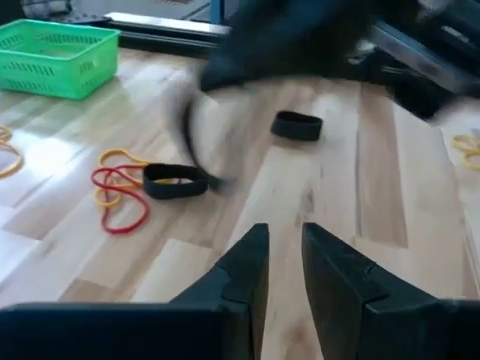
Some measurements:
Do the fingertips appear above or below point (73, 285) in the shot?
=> Above
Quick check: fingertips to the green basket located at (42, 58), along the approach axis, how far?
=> About 286 mm
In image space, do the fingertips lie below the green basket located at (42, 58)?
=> Yes
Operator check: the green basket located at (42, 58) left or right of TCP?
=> Left
